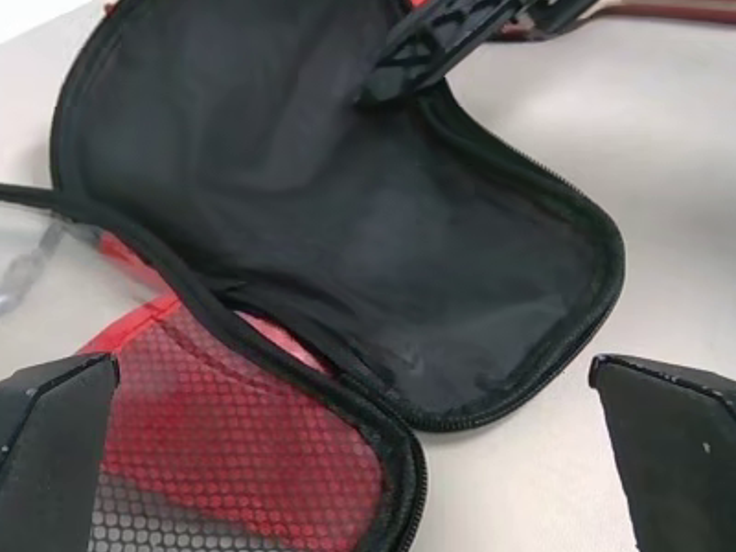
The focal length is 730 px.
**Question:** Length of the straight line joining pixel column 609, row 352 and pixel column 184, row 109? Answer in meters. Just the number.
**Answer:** 0.192

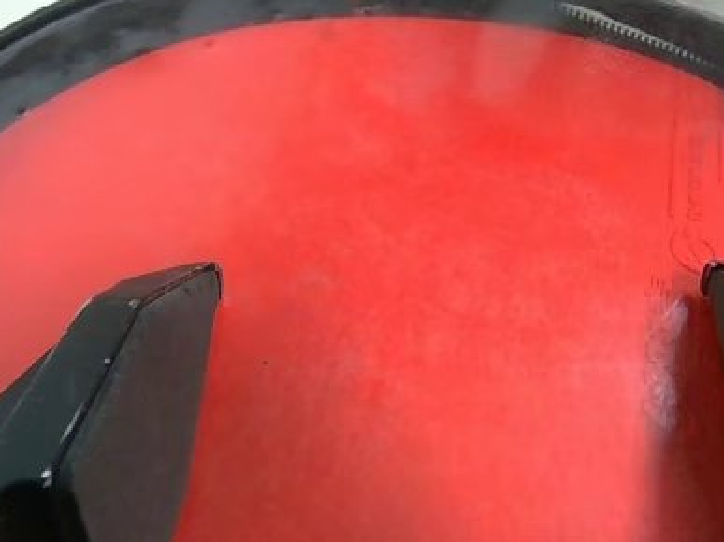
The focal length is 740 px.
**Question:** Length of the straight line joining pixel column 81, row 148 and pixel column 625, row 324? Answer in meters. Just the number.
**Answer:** 0.091

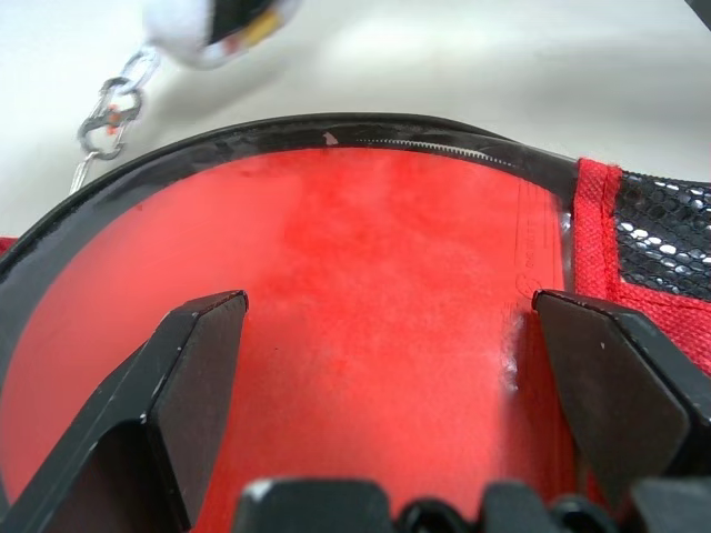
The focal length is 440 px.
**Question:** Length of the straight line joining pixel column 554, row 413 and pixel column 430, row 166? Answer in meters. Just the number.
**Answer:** 0.084

